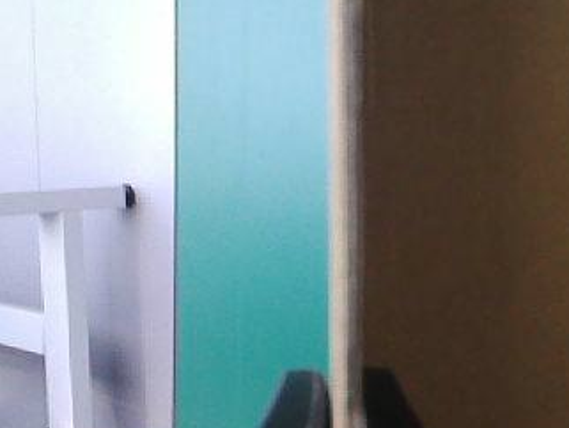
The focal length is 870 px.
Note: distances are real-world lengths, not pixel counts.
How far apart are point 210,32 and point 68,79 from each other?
5.247 ft

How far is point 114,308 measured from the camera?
1.89m

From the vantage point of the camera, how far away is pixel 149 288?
5.893 feet

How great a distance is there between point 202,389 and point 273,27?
0.19 meters

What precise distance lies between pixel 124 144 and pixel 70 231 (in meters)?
0.23

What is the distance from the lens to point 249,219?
430 mm

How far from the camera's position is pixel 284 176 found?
0.41m

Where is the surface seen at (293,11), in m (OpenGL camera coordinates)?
(0.004, 0.092, -0.397)

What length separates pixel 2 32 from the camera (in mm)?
2166

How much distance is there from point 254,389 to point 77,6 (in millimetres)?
1640

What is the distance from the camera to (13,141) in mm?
2160

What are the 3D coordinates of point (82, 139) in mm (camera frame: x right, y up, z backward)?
(-439, 163, -1941)

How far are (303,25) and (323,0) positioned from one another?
0.61 inches

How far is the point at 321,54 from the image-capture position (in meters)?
0.39

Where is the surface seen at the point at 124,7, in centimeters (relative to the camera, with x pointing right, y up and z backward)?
(-32.2, 41.7, -179.6)

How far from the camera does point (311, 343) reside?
40.4 centimetres

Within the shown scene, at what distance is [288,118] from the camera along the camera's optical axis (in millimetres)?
405

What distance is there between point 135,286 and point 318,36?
4.913ft
